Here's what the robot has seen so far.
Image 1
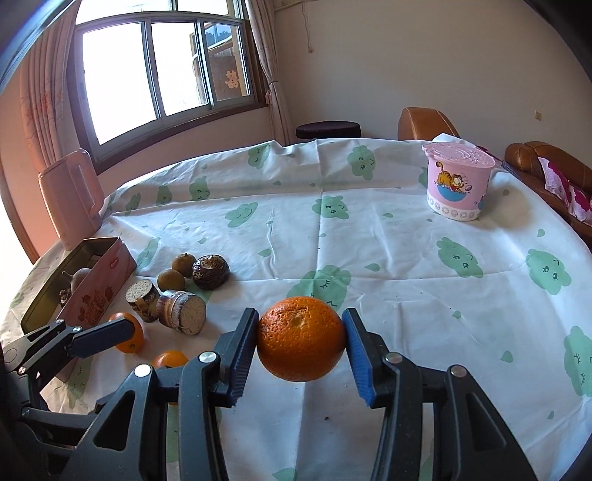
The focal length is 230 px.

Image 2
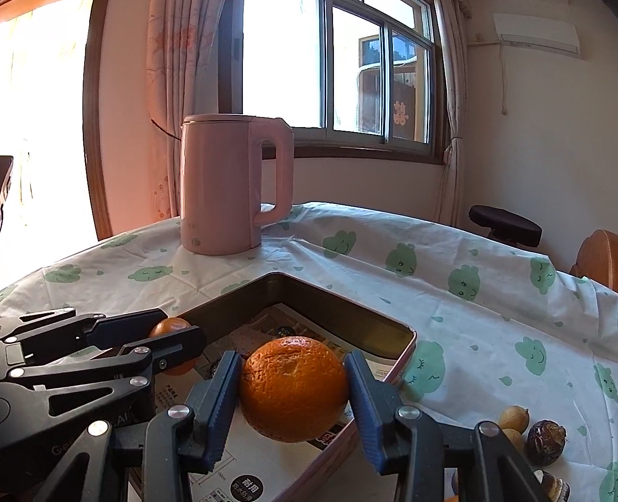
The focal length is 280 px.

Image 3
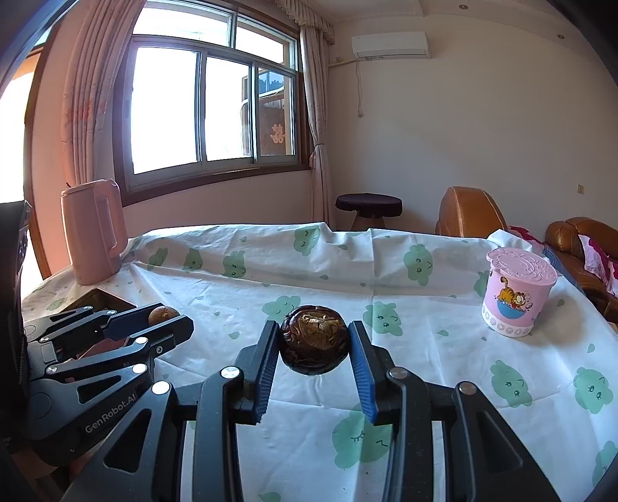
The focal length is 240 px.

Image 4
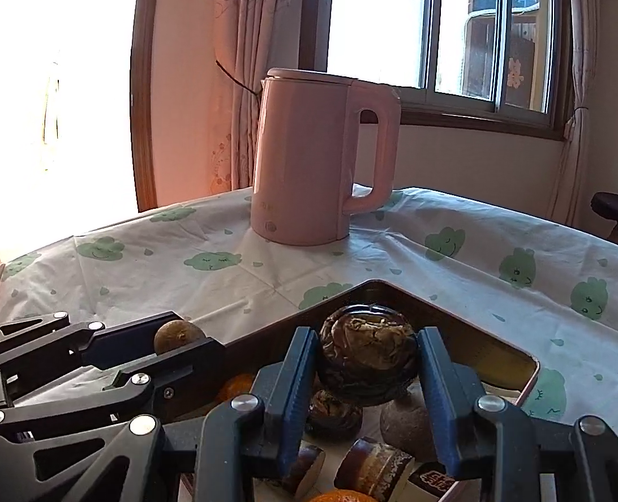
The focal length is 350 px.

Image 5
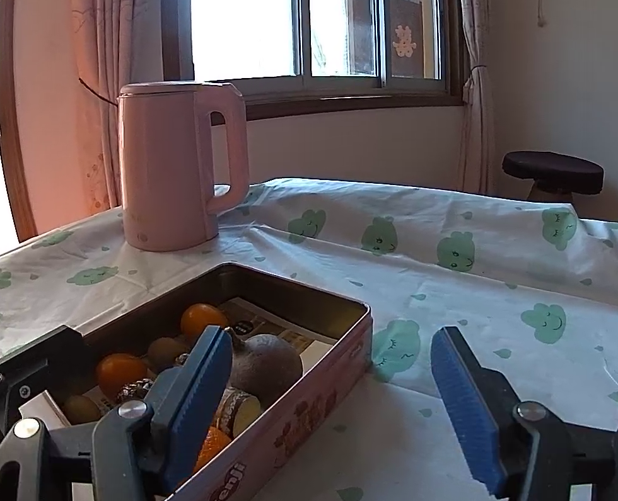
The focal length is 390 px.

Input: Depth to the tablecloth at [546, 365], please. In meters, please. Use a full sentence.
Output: Looking through the camera, the tablecloth at [546, 365] is about 0.244 m away.
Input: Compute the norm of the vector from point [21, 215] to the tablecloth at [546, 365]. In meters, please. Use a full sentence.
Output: The direct distance between point [21, 215] and the tablecloth at [546, 365] works out to 1.251 m.
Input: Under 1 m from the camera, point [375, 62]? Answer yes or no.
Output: no
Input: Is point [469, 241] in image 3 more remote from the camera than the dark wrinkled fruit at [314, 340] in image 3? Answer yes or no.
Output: yes
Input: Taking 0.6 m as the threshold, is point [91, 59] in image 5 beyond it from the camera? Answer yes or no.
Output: yes
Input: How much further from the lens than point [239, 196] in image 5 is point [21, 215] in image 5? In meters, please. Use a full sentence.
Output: The front-to-back separation from point [239, 196] in image 5 back to point [21, 215] in image 5 is 0.428 m.
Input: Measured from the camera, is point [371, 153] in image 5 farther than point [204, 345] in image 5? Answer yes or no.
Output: yes
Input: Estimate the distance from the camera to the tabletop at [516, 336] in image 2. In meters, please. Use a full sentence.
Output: The tabletop at [516, 336] in image 2 has a depth from the camera of 0.244 m.
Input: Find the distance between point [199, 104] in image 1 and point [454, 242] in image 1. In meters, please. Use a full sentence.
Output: distance from point [199, 104] in image 1 to point [454, 242] in image 1 is roughly 1.950 m
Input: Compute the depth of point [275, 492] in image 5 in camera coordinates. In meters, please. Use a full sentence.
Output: The estimated depth of point [275, 492] in image 5 from the camera is 0.179 m.
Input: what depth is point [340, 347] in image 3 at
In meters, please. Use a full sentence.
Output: The photo places point [340, 347] in image 3 at a depth of 0.106 m.
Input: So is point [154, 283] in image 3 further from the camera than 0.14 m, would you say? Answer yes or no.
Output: yes
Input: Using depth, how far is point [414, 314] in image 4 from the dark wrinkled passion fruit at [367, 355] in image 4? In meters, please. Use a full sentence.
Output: Going straight from point [414, 314] in image 4 to the dark wrinkled passion fruit at [367, 355] in image 4 covers 0.165 m.
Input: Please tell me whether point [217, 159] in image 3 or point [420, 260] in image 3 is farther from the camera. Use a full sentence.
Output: Of point [217, 159] in image 3 and point [420, 260] in image 3, the one farther from the camera is point [217, 159] in image 3.
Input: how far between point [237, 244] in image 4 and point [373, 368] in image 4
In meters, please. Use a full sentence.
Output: From point [237, 244] in image 4 to point [373, 368] in image 4 it is 0.356 m.
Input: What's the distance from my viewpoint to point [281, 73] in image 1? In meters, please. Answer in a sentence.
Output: The distance between the camera and point [281, 73] in image 1 comes out to 1.899 m.
